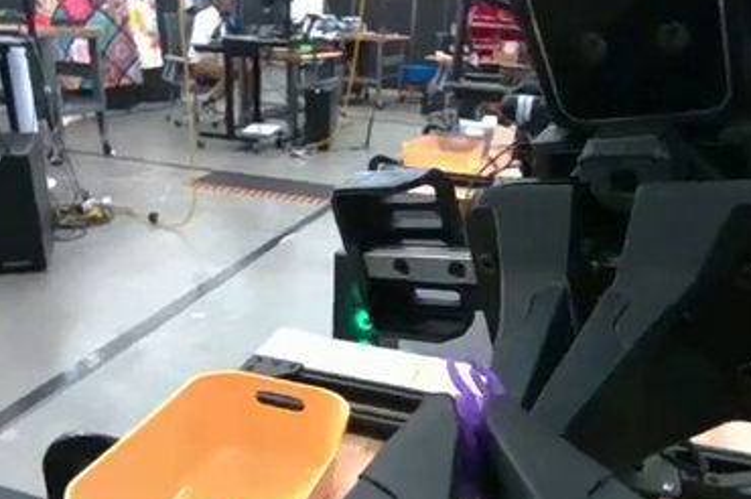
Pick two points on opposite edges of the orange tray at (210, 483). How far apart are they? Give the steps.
Actual size ≈ 18.6 cm
Edge pixels: (94, 463), (331, 463)
Size in the image = 331 − 94 = 237 px
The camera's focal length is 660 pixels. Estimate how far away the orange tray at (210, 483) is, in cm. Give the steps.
Distance = focal length × actual size ÷ size in the image = 660 × 18.6 ÷ 237 = 51.8 cm
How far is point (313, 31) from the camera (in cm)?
519.2
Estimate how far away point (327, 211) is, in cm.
417.9
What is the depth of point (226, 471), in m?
0.565
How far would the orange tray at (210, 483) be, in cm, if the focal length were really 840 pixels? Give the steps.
Distance = focal length × actual size ÷ size in the image = 840 × 18.6 ÷ 237 = 65.9 cm
